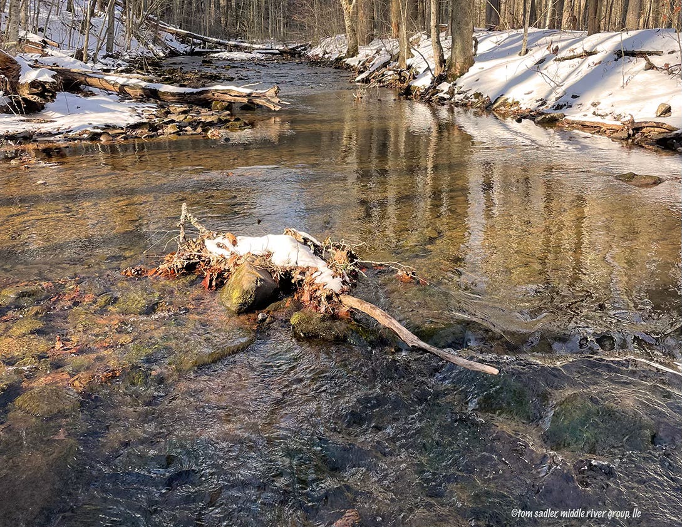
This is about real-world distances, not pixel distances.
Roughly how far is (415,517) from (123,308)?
9.31ft

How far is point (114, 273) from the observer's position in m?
4.75

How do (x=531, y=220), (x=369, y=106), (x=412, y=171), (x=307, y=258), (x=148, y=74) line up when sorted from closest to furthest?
(x=307, y=258), (x=531, y=220), (x=412, y=171), (x=369, y=106), (x=148, y=74)

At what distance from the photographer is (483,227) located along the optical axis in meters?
5.84

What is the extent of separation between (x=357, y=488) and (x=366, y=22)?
3271 cm

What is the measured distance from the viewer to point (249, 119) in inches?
553

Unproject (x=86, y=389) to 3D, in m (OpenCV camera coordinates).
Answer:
(-1.52, 0.76, 3.13)

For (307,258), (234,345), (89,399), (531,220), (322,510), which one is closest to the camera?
(322,510)

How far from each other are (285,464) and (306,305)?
1633 mm

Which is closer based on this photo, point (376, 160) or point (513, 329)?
point (513, 329)

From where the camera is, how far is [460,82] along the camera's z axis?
1698cm

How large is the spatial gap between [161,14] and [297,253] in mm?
54471

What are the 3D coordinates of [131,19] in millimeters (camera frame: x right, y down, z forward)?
(-11314, -13189, 28203)

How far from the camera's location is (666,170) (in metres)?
8.23

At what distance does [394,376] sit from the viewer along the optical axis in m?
3.29

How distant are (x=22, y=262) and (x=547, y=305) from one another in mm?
4716

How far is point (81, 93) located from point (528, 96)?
1217 centimetres

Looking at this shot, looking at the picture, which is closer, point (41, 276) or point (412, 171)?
point (41, 276)

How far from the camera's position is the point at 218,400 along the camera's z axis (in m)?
3.07

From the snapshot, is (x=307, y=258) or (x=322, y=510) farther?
(x=307, y=258)

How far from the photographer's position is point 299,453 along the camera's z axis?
267 cm

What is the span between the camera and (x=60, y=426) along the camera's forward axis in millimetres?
2840

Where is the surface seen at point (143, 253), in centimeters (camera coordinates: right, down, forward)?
(-198, -10, 523)
